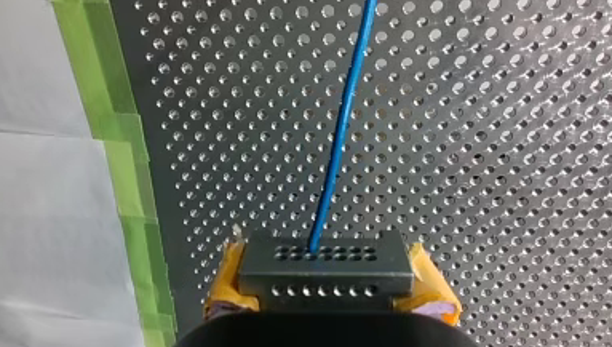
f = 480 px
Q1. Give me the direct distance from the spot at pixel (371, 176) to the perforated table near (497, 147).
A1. Roughly 10.6 cm

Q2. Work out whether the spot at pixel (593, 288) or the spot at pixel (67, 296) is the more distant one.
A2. The spot at pixel (67, 296)

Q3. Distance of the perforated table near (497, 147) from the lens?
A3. Roughly 39.2 cm

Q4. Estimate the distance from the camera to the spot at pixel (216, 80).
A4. Roughly 40.7 cm

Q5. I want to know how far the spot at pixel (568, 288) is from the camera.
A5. Roughly 44.2 cm

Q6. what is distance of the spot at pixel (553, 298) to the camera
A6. Roughly 44.7 cm

